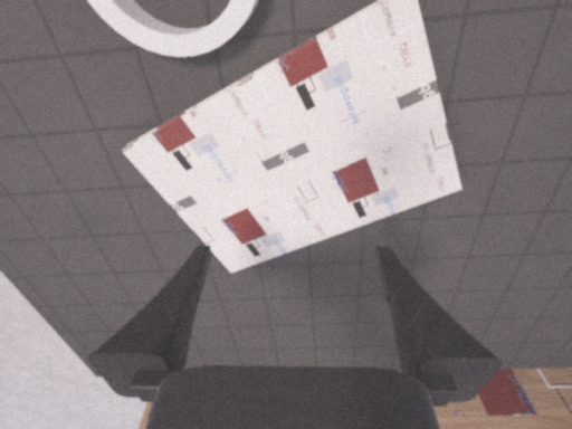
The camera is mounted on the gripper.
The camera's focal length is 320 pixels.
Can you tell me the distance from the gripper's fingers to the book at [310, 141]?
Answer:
roughly 8.8 cm
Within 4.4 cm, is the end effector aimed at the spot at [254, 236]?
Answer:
No.
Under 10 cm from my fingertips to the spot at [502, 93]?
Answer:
No.
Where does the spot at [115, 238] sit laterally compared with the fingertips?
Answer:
16.2 cm to the left, roughly.
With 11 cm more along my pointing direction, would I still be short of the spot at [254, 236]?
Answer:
No.
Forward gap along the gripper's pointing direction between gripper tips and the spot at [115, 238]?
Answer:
Roughly 9.3 cm ahead of the tips.
